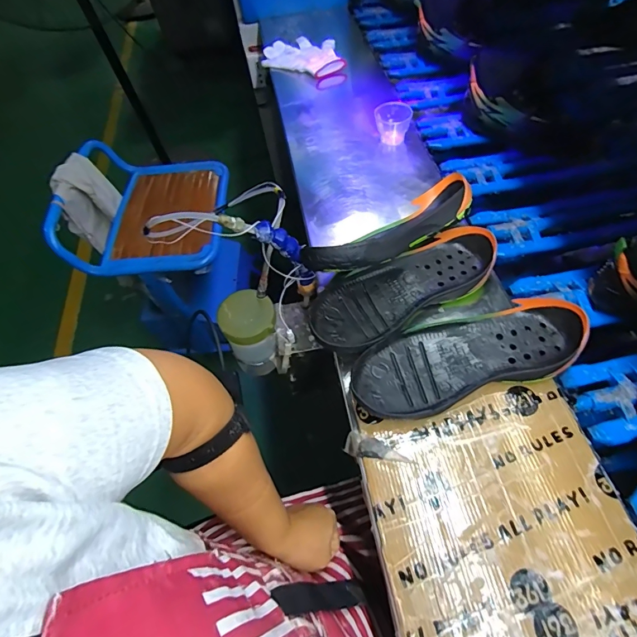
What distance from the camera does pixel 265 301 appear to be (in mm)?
538

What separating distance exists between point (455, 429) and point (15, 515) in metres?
0.374

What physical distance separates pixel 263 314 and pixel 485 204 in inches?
17.03

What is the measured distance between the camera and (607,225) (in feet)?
1.981

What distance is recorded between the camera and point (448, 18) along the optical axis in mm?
842

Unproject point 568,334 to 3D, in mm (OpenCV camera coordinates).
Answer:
(282, 17, 430)

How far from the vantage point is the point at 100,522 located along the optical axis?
0.644ft

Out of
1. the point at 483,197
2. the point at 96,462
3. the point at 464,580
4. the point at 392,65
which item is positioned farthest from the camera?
the point at 392,65

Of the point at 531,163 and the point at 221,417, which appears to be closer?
the point at 221,417

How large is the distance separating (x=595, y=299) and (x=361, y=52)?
1023 millimetres

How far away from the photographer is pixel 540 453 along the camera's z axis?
0.400m

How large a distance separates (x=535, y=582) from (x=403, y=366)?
0.739ft

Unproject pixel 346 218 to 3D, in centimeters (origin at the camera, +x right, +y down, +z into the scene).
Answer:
(4.7, -16.0, 61.9)

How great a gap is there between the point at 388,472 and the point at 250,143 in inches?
87.80

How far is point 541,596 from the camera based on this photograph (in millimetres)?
343

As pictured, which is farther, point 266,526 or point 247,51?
point 247,51

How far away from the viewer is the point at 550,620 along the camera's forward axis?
1.099 feet

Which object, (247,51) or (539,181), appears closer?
(539,181)

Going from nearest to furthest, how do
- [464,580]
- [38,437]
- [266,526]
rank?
[38,437], [464,580], [266,526]

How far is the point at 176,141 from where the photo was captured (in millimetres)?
2038

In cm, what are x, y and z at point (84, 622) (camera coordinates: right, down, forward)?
(-9.3, 12.2, 17.2)

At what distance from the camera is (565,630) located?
33.1cm
